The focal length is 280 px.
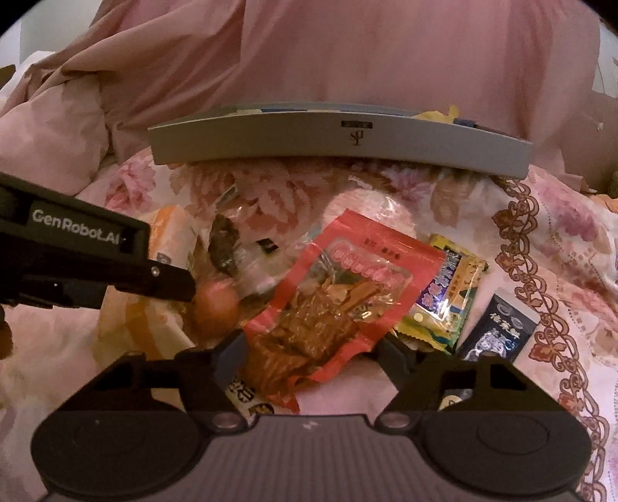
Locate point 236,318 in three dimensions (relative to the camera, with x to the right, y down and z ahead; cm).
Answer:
(-4.5, 3.0, 16.7)

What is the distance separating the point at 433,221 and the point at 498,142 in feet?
0.309

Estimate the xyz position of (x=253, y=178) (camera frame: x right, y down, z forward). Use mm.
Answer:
(-53, -84, 254)

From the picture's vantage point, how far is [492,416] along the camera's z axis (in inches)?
1.94

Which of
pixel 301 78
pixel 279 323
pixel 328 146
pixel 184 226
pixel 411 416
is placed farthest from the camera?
pixel 301 78

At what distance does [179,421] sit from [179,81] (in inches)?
18.90

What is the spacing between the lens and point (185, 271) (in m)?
0.134

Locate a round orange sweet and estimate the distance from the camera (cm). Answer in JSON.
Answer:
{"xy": [214, 307], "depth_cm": 15.9}

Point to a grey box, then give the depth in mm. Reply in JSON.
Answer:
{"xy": [340, 145], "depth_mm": 205}

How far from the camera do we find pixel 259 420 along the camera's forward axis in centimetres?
5.6

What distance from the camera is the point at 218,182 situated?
10.28 inches

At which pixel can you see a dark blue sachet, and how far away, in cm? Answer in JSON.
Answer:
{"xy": [498, 332], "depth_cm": 16.0}

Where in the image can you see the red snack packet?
(340,297)

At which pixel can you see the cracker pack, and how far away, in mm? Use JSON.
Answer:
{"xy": [166, 239], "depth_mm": 160}

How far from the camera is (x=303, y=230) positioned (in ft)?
0.800

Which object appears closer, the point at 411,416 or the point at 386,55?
the point at 411,416

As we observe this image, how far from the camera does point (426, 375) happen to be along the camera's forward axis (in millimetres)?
75

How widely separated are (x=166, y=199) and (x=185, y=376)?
0.832 feet

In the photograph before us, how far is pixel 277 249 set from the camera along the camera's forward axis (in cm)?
20.0

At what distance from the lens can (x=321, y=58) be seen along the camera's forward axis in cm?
39.8

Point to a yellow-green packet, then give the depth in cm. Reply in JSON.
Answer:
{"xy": [444, 297], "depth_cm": 18.1}

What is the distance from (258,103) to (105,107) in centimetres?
26.3

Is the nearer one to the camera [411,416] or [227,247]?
[411,416]
